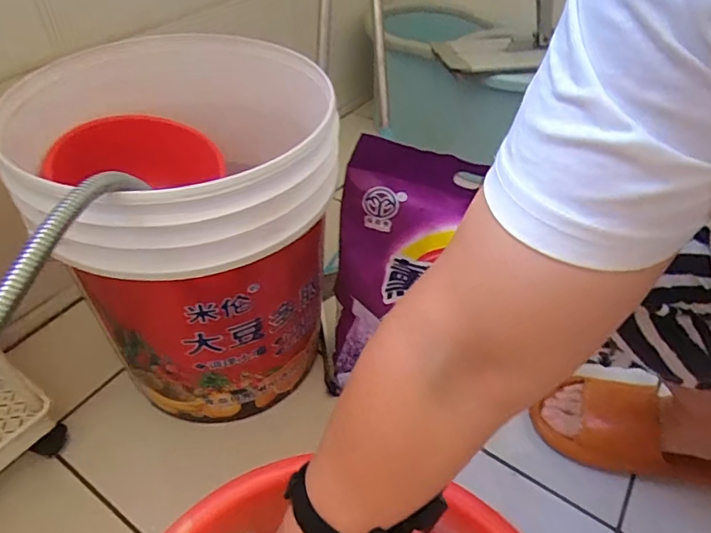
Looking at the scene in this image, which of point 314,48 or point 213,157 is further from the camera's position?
point 314,48

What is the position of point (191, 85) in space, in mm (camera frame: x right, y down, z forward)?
(-202, -223, 608)

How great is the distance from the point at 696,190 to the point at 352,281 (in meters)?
0.448

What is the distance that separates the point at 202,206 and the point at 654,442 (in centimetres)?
56.6

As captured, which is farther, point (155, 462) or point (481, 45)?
point (481, 45)

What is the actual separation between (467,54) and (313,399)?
625mm

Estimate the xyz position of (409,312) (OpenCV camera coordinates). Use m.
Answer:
(0.030, 0.026, 0.280)

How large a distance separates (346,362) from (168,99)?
0.403 m

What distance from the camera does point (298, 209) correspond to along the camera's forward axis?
0.430 meters

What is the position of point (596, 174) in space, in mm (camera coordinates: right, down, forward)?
(90, -35, 192)

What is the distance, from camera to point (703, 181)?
7.16 inches

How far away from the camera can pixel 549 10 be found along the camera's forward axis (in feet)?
2.882

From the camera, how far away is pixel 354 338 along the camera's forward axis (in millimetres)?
640

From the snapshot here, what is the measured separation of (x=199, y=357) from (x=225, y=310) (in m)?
0.077

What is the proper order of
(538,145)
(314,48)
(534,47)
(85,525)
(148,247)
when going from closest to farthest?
(538,145) → (148,247) → (85,525) → (534,47) → (314,48)

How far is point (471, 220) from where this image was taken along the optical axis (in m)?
0.263

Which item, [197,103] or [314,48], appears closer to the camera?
[197,103]

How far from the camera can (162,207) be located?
0.360 meters

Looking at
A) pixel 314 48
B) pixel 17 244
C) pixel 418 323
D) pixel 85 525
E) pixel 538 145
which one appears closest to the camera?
pixel 538 145

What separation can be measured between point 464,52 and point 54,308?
78.3 cm

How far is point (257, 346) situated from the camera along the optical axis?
0.532 m

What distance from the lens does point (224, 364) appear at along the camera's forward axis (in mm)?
527

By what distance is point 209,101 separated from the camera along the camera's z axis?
25.22 inches
